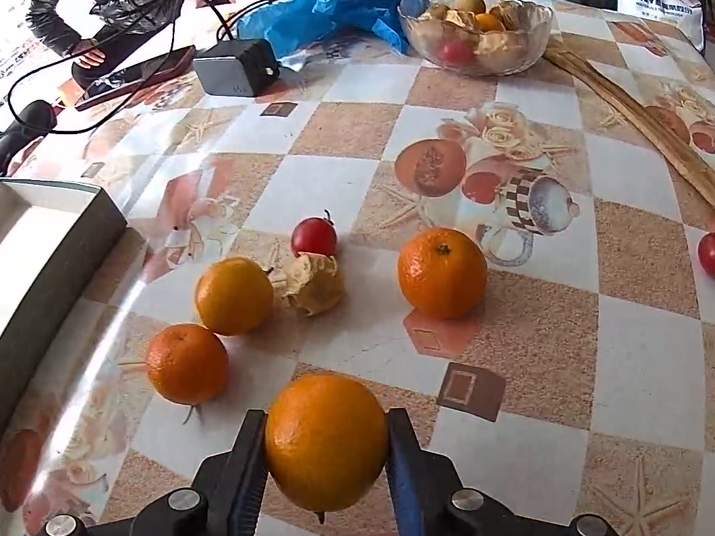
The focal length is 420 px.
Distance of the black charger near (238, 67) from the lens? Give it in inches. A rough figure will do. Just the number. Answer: 11
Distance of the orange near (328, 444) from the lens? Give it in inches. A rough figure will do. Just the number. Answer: 4
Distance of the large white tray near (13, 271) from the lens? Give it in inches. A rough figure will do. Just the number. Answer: 10
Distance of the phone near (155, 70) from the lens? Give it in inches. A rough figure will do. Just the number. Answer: 15
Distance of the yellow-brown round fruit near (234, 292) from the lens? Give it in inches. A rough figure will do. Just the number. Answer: 7
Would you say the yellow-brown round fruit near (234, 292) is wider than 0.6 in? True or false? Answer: True
